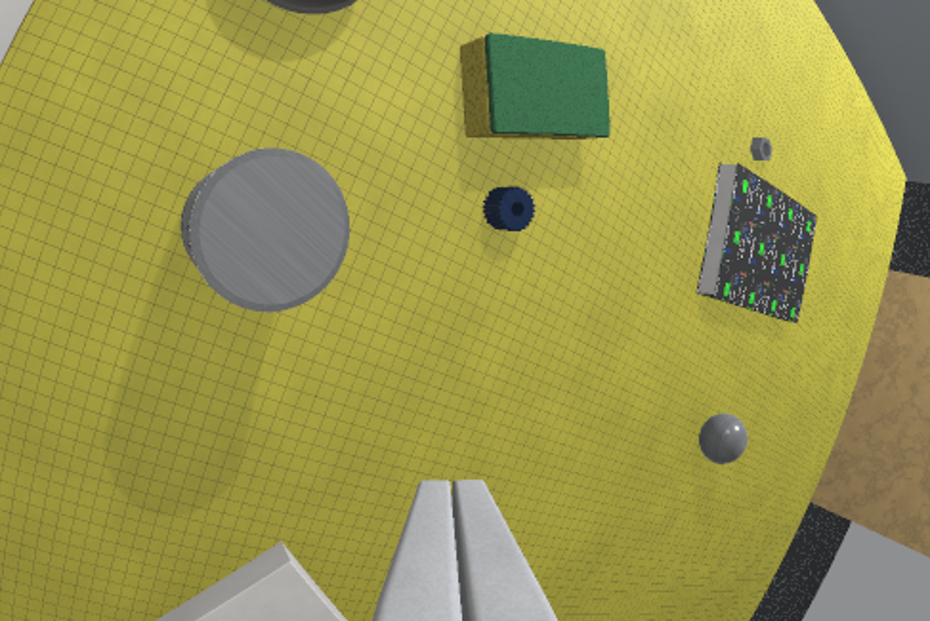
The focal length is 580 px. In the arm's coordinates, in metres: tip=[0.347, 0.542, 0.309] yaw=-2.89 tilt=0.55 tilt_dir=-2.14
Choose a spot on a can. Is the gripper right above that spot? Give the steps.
Can: pixel (266, 230)
Going straight down, the gripper lands at: (251, 305)
Gap right in the picture: about -0.009 m (measured parallel to the ground, though from here the point appears right of the landing spot)
Gap up in the picture: about 0.052 m
Picture right, in the arm's axes = (cos(yaw), sin(yaw)) = (cos(-2.89), sin(-2.89)) = (-0.969, -0.249)
Picture up, in the arm's axes = (-sin(yaw), cos(yaw)) = (0.249, -0.969)
Move = gap right * picture right + gap up * picture up = -0.009 * (-0.969, -0.249) + 0.052 * (0.249, -0.969) = (0.022, -0.048) m
New position = tip + move = (0.347, 0.542) + (0.022, -0.048) = (0.369, 0.494) m
Length of the move = sqrt(0.022^2 + (-0.048)^2) = 0.053 m
Lined up (within 0.02 m)? 0.053 >= 0.02, so no
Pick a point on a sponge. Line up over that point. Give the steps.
Sponge: pixel (533, 88)
Going straight down, the gripper lands at: (251, 305)
Gap right in the picture: about 0.185 m
Gap up in the picture: about 0.145 m
Picture right, in the arm's axes = (cos(yaw), sin(yaw)) = (cos(-2.89), sin(-2.89)) = (-0.969, -0.249)
Picture up, in the arm's axes = (-sin(yaw), cos(yaw)) = (0.249, -0.969)
Move = gap right * picture right + gap up * picture up = 0.185 * (-0.969, -0.249) + 0.145 * (0.249, -0.969) = (-0.143, -0.187) m
New position = tip + move = (0.347, 0.542) + (-0.143, -0.187) = (0.204, 0.355) m
Length of the move = sqrt((-0.143)^2 + (-0.187)^2) = 0.235 m
Lined up already (within 0.02 m)? 0.235 >= 0.02, so no
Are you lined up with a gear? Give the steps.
Gear: pixel (508, 209)
Going straight down, the gripper lands at: (251, 305)
Gap right in the picture: about 0.177 m
Gap up in the picture: about 0.060 m
Picture right, in the arm's axes = (cos(yaw), sin(yaw)) = (cos(-2.89), sin(-2.89)) = (-0.969, -0.249)
Picture up, in the arm's axes = (-sin(yaw), cos(yaw)) = (0.249, -0.969)
Move = gap right * picture right + gap up * picture up = 0.177 * (-0.969, -0.249) + 0.060 * (0.249, -0.969) = (-0.157, -0.102) m
New position = tip + move = (0.347, 0.542) + (-0.157, -0.102) = (0.190, 0.440) m
Length of the move = sqrt((-0.157)^2 + (-0.102)^2) = 0.187 m
Lined up (within 0.02 m)? 0.187 >= 0.02, so no
